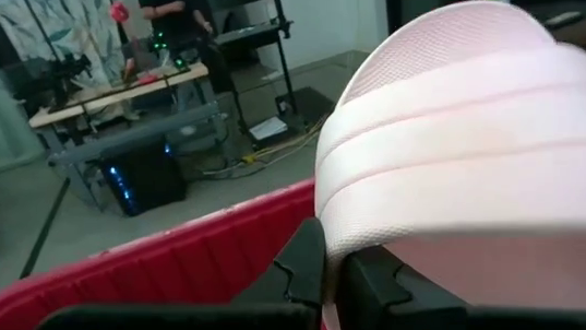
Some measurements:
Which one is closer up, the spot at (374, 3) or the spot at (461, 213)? That would be the spot at (461, 213).
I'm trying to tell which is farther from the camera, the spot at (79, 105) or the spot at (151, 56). The spot at (151, 56), by depth.
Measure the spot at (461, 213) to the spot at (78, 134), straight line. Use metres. Looks like 3.10 metres.
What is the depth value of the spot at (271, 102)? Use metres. Depth: 3.72 metres.
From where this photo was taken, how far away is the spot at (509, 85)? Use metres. It's roughly 0.11 metres from the lens.
